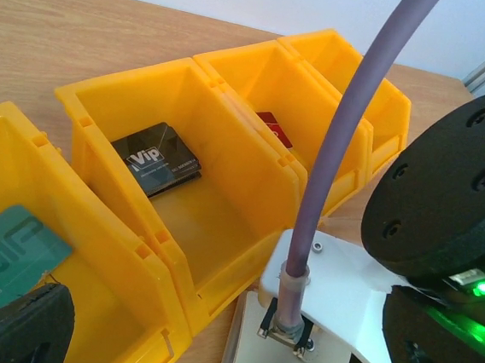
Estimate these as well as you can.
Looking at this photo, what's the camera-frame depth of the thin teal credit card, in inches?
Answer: 8.5 inches
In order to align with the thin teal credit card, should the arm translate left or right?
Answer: left
